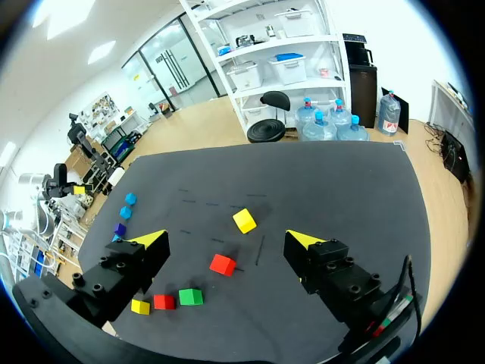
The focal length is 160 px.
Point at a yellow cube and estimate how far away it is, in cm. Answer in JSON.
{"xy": [245, 221], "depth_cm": 27.8}
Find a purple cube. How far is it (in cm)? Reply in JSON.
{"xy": [120, 229], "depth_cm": 41.0}
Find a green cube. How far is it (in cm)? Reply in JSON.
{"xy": [191, 297], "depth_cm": 20.7}
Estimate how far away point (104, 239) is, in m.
0.445
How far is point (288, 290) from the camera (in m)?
0.192
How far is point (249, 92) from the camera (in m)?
1.358
